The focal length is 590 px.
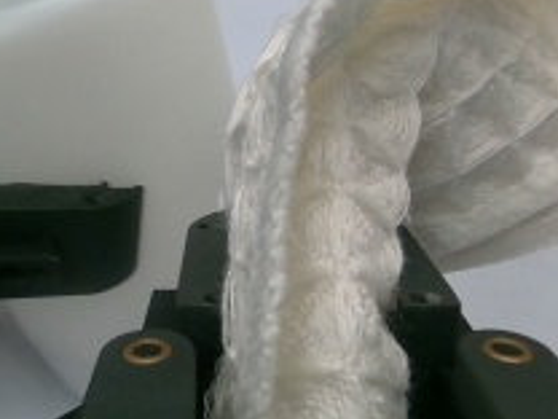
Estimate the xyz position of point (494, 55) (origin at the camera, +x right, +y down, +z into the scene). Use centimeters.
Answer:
(3.7, -2.6, 10.3)

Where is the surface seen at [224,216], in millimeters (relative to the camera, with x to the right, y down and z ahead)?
(-10, 1, 106)

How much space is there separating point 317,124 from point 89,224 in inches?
2.30

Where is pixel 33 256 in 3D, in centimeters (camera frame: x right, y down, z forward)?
(-5.1, 1.0, 11.7)

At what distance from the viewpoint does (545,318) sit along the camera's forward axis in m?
0.18

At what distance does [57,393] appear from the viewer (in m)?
0.19

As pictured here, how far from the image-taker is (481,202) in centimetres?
12.6

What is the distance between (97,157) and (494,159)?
0.08 meters

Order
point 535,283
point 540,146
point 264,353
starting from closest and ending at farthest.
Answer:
point 264,353
point 540,146
point 535,283

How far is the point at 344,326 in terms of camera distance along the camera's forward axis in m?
0.07

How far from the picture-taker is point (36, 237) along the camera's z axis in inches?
4.65

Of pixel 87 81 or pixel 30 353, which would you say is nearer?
pixel 87 81

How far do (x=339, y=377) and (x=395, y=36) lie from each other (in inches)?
2.00

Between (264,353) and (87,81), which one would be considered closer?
(264,353)

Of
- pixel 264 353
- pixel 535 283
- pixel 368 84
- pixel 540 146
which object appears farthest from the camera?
pixel 535 283

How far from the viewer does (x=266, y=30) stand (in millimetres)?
364

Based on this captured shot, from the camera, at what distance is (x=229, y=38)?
368mm

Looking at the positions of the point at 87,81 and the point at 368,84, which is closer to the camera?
the point at 368,84

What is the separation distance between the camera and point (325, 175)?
0.274ft

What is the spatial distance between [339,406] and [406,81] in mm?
49

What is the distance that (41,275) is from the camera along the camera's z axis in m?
0.12

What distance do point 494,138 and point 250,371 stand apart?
71 mm
